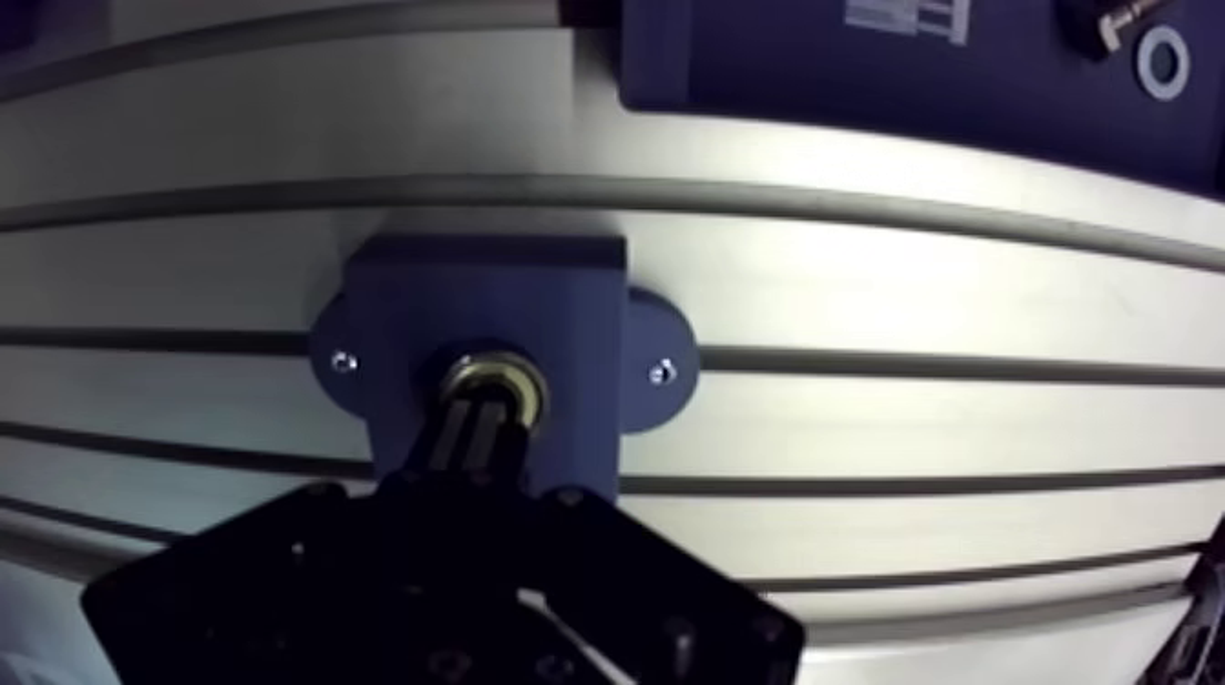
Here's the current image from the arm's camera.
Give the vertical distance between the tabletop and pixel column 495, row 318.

2.4cm

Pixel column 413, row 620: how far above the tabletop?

12.6cm

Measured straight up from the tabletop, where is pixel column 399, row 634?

12.9cm

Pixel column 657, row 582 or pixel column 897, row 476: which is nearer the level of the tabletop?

Pixel column 897, row 476

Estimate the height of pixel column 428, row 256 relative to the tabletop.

1.8cm

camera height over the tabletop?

18.7cm

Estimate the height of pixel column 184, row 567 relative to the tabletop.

11.6cm

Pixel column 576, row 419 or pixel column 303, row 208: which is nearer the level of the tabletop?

Pixel column 303, row 208

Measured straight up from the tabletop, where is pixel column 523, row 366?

2.8cm

